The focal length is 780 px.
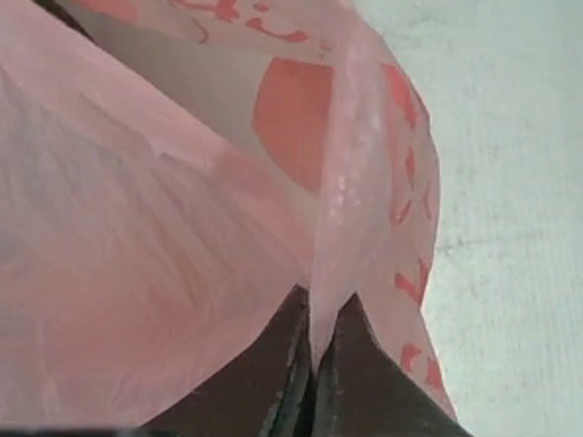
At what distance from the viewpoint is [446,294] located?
1.128 feet

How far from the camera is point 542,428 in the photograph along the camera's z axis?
13.63 inches

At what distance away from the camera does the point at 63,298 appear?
0.864 feet

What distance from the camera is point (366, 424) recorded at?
0.265 ft

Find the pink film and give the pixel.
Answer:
[128, 179]

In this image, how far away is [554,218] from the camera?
0.355m

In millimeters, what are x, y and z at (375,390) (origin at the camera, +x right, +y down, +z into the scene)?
(10, 20, 91)

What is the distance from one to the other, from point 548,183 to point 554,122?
0.097 feet

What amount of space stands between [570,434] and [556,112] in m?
0.151

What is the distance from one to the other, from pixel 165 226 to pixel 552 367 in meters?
0.200

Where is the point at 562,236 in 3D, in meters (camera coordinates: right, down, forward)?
(0.128, 0.008, 0.355)

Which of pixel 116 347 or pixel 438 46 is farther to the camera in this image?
pixel 438 46

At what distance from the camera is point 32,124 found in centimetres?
26.0

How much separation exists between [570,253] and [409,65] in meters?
0.117

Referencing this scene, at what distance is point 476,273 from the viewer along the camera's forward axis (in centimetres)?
34.7

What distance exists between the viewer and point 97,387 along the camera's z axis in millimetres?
262
